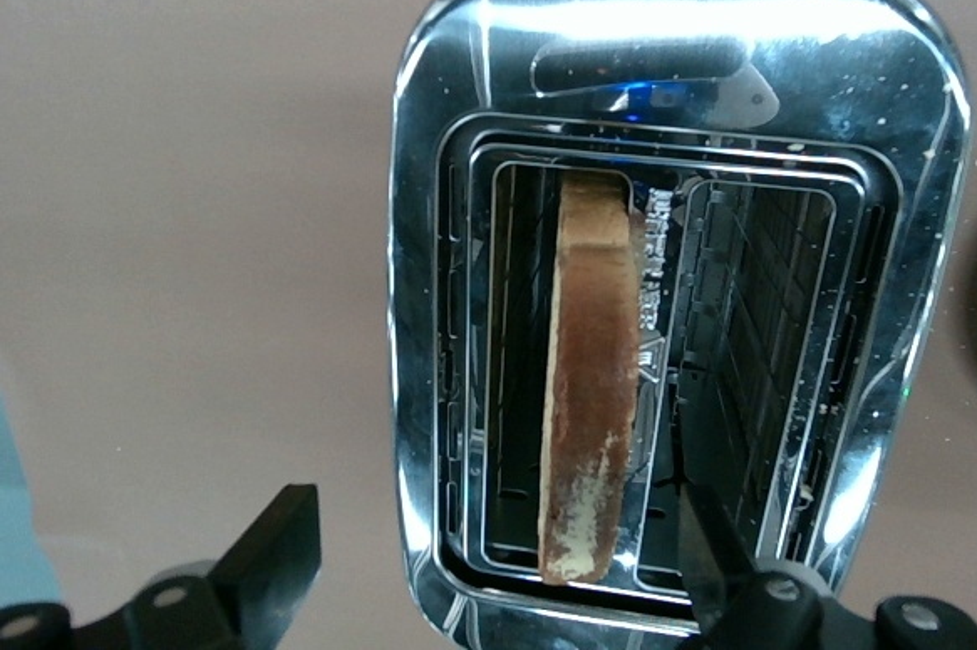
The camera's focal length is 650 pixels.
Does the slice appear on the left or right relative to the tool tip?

right

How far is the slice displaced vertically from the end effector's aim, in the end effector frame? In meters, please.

up by 0.033 m

